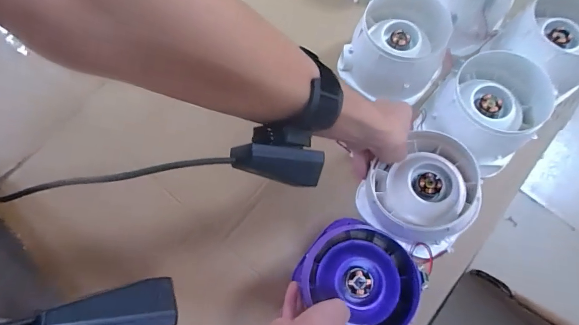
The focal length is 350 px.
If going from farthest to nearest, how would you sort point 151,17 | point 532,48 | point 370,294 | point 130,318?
1. point 532,48
2. point 370,294
3. point 130,318
4. point 151,17

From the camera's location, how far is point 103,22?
0.146 meters

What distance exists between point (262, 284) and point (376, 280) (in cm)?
14.3

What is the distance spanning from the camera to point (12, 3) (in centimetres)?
12.8

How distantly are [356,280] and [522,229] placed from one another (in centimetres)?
38.9

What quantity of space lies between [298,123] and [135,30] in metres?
0.134

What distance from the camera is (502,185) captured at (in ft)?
1.571

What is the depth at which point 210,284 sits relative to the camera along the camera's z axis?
439 mm

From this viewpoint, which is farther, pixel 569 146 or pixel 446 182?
pixel 569 146

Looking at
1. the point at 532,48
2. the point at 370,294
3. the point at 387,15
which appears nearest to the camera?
the point at 370,294

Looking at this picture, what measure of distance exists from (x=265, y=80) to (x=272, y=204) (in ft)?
1.002

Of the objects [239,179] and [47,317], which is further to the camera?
[239,179]

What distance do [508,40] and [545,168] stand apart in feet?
0.911

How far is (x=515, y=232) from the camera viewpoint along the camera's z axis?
0.596 meters

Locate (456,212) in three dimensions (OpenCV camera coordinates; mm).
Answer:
(191, 57, 399)

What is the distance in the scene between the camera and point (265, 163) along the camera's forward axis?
0.842 feet

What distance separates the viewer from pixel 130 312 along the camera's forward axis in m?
0.196

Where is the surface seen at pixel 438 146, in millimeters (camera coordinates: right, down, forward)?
(190, -20, 444)

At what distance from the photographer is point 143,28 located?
0.154 meters

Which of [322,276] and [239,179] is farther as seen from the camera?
[239,179]

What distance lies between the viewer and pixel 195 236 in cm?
46.8

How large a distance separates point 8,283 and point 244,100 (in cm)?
61.5

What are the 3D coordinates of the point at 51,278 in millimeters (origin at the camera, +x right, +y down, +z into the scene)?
(-405, 198, 593)
